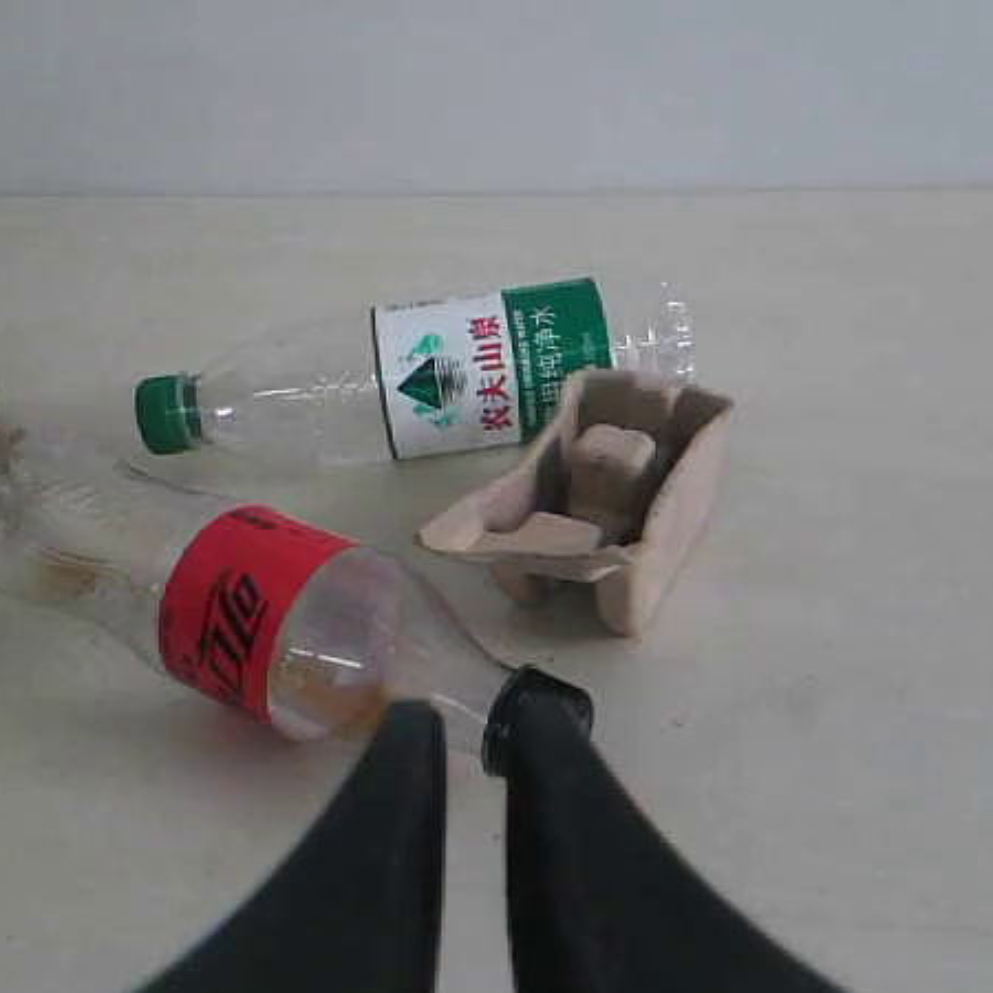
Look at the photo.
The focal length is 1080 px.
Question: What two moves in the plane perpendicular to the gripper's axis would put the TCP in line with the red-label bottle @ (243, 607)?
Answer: In the end effector's frame, pointing the fingers straight at the red-label bottle @ (243, 607) calls for a shift of 2.6 inches to the left and 2.8 inches down.

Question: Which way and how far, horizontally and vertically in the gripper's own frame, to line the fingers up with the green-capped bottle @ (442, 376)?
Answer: You'd move 0.4 inches to the left and 1.4 inches down.

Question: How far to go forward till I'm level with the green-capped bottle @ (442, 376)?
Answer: Roughly 12.1 inches ahead of the tips.

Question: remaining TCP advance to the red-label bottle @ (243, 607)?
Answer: 7.2 inches.

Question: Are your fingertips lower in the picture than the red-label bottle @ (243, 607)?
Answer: Yes.

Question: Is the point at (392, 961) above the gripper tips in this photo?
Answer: No.

